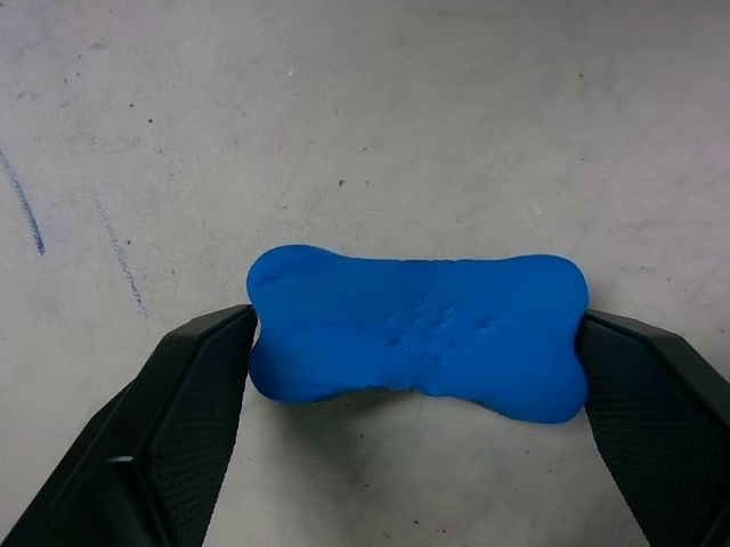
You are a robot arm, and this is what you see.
The spot at pixel x=502, y=206: less than 0.3 meters from camera? (Y/N)

Y

What's the distance between the spot at pixel x=698, y=112 and the spot at pixel x=476, y=295? [meters] Tell me briefly.

Just about 0.080 meters.

How far off is the spot at pixel x=342, y=276 from whoever took this picture? [meters] Answer in a sentence.

It's about 0.091 meters away.

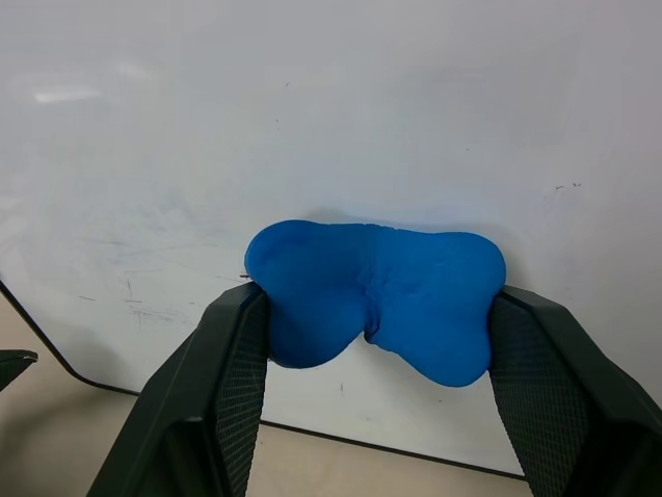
The spot at pixel x=557, y=49: less than 0.03 meters from camera? (Y/N)

N

What's the distance between the spot at pixel x=557, y=49 and the spot at pixel x=535, y=73? [meters] Tell me briefly.

Just about 0.005 meters.

How far off is the spot at pixel x=535, y=73 from whoever took this picture? [meters] Answer in a sentence.

It's about 0.075 meters away.

